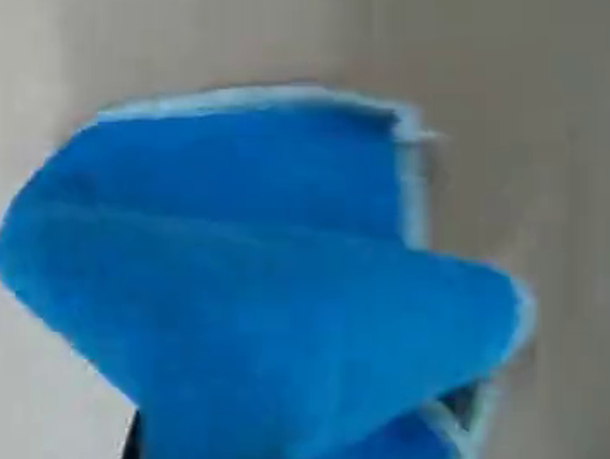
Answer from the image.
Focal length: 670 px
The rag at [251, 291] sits 0.135 m from the camera.
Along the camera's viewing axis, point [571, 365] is 0.179 m out.
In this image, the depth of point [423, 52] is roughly 0.158 m.
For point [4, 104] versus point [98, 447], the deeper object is point [98, 447].
